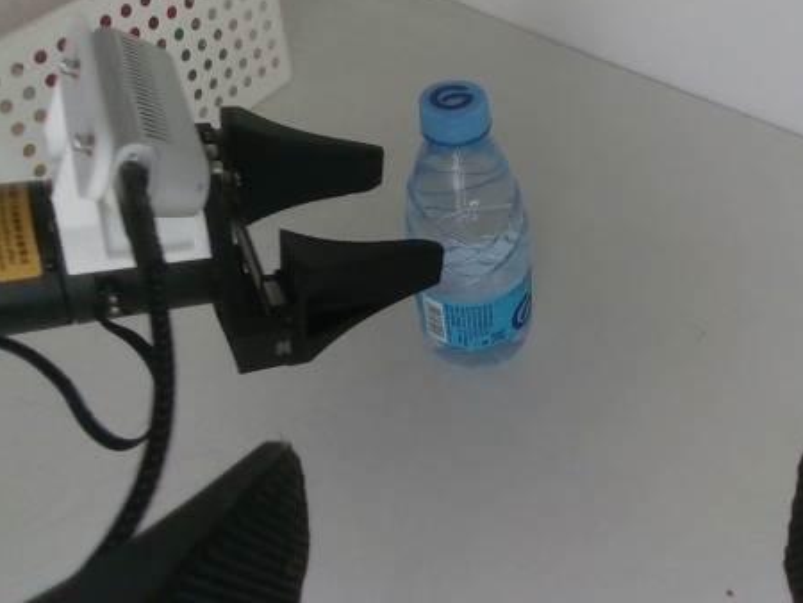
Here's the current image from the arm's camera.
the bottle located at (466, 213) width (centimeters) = 5.9
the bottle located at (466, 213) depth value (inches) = 14.8
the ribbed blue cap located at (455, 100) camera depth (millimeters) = 357
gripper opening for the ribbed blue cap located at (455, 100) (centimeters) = 3.1
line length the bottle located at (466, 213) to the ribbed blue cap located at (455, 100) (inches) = 2.0
